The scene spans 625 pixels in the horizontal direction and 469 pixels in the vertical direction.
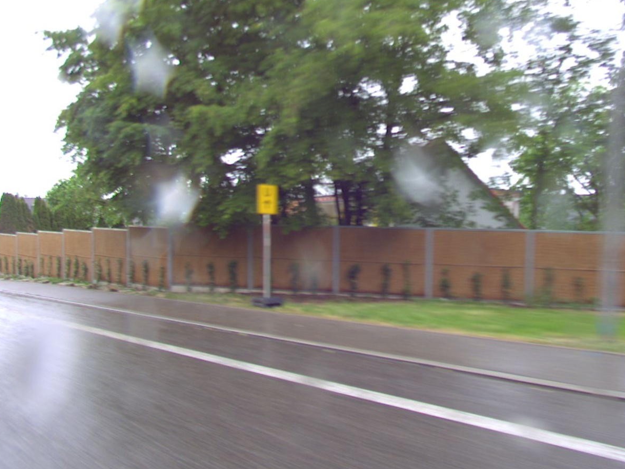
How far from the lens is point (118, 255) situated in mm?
17971

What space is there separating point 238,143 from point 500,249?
7.10m

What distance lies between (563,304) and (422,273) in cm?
350

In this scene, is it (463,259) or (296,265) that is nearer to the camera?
(463,259)

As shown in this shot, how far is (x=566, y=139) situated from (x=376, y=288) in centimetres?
971

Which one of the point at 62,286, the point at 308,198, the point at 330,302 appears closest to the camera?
the point at 330,302

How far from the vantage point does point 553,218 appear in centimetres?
3215

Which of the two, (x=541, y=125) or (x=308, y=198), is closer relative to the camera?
(x=541, y=125)

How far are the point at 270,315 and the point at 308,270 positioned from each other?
4301 millimetres

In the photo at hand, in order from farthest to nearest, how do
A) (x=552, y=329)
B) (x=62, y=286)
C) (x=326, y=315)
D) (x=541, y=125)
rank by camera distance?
1. (x=62, y=286)
2. (x=541, y=125)
3. (x=326, y=315)
4. (x=552, y=329)

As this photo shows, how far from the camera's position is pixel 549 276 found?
12.4 metres

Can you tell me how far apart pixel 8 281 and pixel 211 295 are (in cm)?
1216

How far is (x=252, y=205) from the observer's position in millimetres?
13295

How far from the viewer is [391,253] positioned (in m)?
13.6

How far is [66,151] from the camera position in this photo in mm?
36061

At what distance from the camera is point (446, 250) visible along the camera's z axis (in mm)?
13176

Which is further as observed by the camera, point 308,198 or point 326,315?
point 308,198

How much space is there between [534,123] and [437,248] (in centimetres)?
387

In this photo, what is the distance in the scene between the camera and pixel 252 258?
14.9 meters

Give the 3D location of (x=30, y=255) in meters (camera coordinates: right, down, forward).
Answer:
(-11.84, 0.87, 23.45)

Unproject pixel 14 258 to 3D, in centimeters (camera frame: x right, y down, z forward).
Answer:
(-1318, 106, 2479)

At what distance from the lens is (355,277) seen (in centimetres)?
1397

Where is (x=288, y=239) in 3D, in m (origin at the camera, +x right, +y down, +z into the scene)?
(-0.65, 0.14, 14.53)
